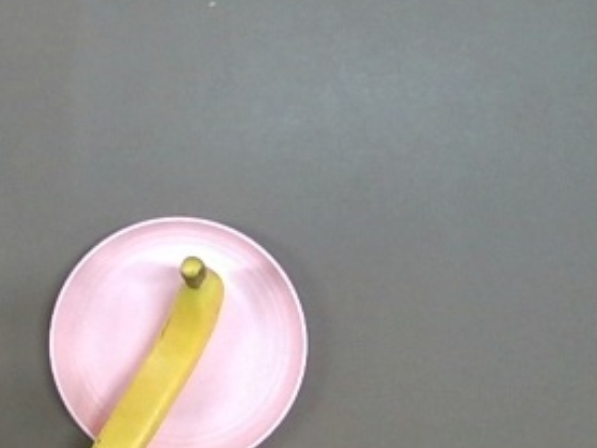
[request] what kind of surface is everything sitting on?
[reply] a plain, smooth grey surface
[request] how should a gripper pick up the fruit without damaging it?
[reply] close gently around its middle so the soft flesh doesn't get bruised.
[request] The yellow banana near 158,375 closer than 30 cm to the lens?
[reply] no
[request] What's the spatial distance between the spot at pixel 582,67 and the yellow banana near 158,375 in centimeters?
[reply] approx. 40.7 cm
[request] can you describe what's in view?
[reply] a yellow banana is lying on a round pale pink plate, with its stem end resting inside the plate. the plate sits on a plain grey surface, and the rest of the view is empty. both the banana and the plate are partly cut off by the bottom edge of the photo.
